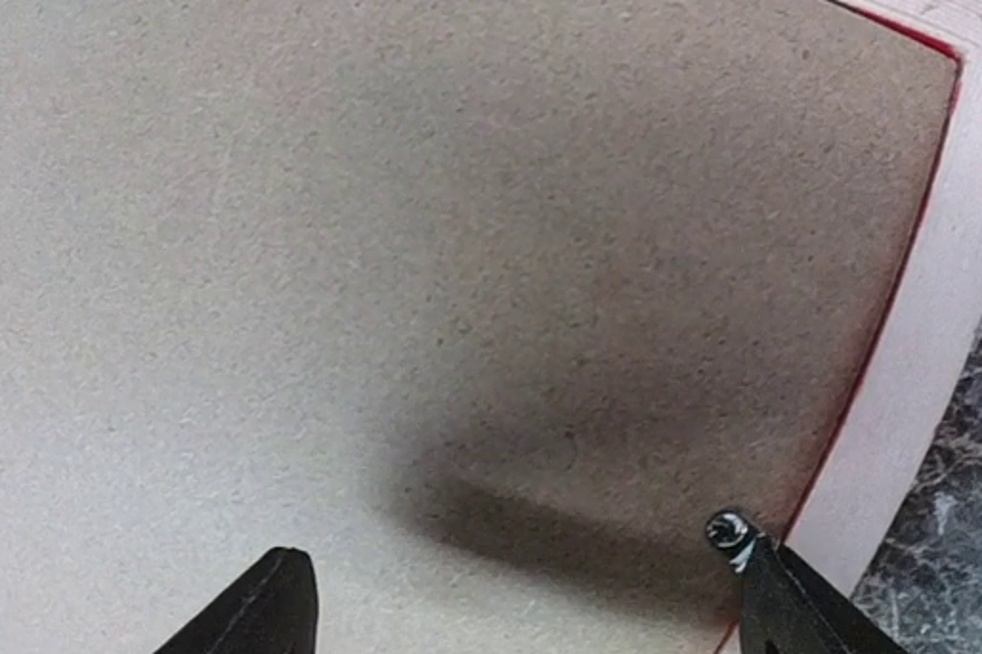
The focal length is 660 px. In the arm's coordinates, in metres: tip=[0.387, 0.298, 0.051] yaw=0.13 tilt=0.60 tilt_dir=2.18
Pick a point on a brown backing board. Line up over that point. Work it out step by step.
Brown backing board: pixel (459, 266)
Spot straight below the gripper: (554, 553)
Error right in the picture ≈ -0.015 m
Error up in the picture ≈ 0.051 m
Picture right, in the arm's axes = (cos(yaw), sin(yaw)) = (cos(0.13), sin(0.13)) = (0.992, 0.130)
Picture up, in the arm's axes = (-sin(yaw), cos(yaw)) = (-0.130, 0.992)
Move = error right · picture right + error up · picture up = -0.015 · (0.992, 0.130) + 0.051 · (-0.130, 0.992) = (-0.022, 0.049) m
Goal = tip + move = (0.387, 0.298) + (-0.022, 0.049) = (0.365, 0.347) m
Distance to move = √((-0.022)² + 0.049²) = 0.054 m
Lined up to begin with (within 0.02 m)? 0.054 ≥ 0.02, so no
